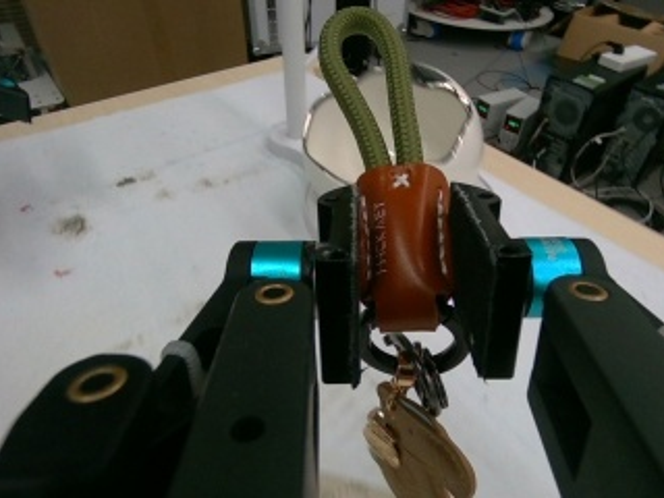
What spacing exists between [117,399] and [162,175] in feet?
1.349

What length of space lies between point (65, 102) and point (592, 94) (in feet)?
6.335

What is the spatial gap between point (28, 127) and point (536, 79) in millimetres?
2350

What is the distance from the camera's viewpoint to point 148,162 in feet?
1.481

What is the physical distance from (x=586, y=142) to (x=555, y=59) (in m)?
1.346

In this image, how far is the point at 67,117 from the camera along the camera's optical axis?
559mm

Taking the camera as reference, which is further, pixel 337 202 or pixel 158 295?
pixel 158 295

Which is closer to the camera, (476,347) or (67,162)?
(476,347)

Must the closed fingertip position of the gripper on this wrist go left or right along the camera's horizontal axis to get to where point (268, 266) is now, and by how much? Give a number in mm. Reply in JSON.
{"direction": "left", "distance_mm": 30}

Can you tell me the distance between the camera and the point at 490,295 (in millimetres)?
83

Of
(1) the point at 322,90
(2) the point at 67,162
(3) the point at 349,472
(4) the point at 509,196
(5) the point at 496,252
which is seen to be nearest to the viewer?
(5) the point at 496,252

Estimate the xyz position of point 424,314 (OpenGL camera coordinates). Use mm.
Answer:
(21, -15, -102)

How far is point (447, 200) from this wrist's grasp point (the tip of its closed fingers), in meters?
0.022

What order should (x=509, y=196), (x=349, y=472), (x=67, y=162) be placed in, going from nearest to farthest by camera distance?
(x=349, y=472) < (x=509, y=196) < (x=67, y=162)

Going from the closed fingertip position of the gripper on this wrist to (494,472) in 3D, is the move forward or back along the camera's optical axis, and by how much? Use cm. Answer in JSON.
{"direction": "forward", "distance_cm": 12.0}

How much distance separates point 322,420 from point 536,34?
3.205 m

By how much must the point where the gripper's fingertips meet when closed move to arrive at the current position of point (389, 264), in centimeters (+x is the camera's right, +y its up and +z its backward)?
(-0.5, 0.3, 0.8)

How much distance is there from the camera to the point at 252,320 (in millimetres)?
70

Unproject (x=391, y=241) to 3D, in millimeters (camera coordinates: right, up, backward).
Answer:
(14, 2, -104)

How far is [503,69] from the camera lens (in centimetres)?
235.6

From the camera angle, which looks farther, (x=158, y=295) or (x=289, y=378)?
(x=158, y=295)

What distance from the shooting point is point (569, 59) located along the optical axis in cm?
219.5

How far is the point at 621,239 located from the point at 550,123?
4.005 feet

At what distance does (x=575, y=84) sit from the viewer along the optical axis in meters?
1.323

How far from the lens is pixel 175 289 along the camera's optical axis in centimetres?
32.9

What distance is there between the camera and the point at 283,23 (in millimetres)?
390

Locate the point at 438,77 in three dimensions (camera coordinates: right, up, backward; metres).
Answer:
(0.079, 0.127, -0.327)
